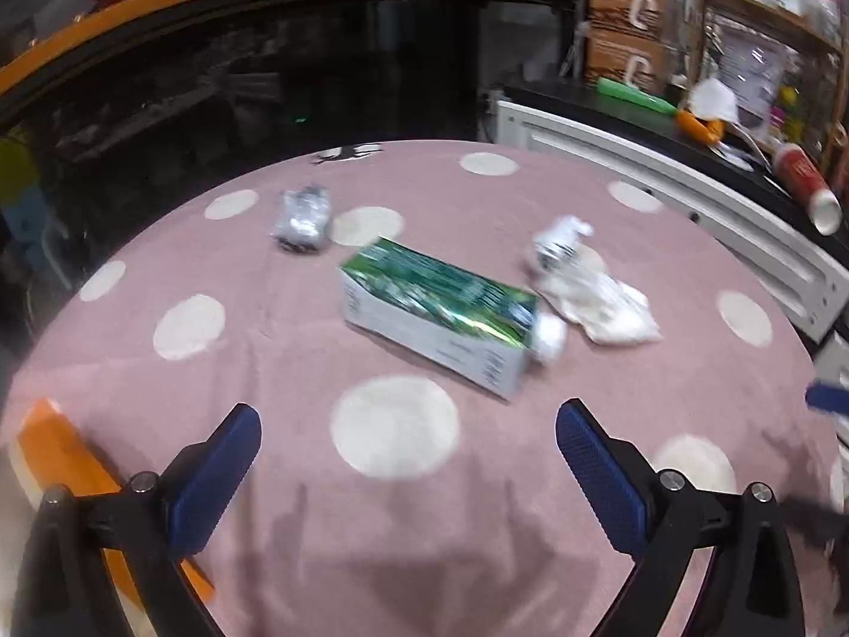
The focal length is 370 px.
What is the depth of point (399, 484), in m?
0.172
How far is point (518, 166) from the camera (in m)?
0.429
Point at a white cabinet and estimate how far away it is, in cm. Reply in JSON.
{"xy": [708, 210], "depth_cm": 44.5}
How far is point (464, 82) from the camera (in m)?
1.091
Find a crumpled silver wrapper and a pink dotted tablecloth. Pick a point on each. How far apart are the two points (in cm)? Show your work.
Crumpled silver wrapper: at (303, 219), depth ≈ 29.5 cm
Pink dotted tablecloth: at (288, 354), depth ≈ 23.7 cm
Difference across the image ≈ 10.4 cm
Depth difference = 29.5 − 23.7 = 5.8 cm
Total distance = √(difference across the image² + depth difference²) = √(10.4² + 5.8²) = 11.9 cm
